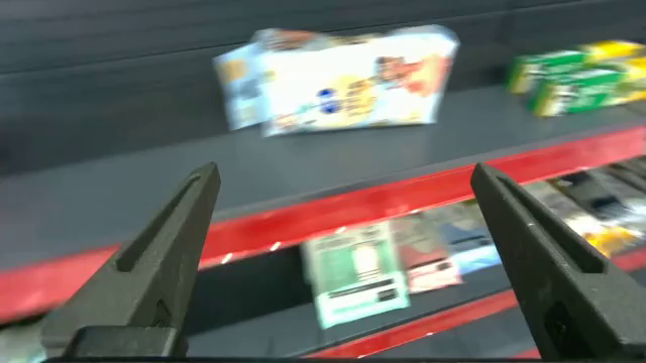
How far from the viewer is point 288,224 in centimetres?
33.8

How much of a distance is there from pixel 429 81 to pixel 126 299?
1.241 feet

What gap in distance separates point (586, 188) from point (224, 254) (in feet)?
2.85

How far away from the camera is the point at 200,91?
0.52 metres

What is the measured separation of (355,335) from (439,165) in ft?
1.39

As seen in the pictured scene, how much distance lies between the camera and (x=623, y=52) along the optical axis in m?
0.47

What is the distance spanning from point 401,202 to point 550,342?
274 mm

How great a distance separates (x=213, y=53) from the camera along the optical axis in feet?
1.76

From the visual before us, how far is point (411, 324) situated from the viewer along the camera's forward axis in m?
0.67

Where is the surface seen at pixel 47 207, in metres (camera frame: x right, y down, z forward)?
(-0.281, 0.020, 0.340)

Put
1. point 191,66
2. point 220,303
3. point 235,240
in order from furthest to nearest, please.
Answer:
point 220,303 > point 191,66 > point 235,240

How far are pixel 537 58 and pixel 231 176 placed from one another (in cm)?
44.9

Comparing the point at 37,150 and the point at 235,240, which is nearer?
the point at 235,240

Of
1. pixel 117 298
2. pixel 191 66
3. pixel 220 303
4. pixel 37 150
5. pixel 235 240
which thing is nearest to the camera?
pixel 117 298

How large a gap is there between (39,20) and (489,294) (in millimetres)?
902

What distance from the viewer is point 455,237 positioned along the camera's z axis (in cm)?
76.7

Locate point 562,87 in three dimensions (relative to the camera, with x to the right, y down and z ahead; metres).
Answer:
(0.296, -0.124, 0.410)

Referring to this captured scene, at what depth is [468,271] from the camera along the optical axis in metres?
0.74

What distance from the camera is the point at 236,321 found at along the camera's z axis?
26.54 inches

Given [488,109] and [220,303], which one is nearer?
[488,109]

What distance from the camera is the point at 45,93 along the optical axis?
0.50m

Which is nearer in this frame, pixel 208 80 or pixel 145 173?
pixel 145 173

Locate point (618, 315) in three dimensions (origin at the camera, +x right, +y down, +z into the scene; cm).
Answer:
(6.3, 2.7, 7.1)
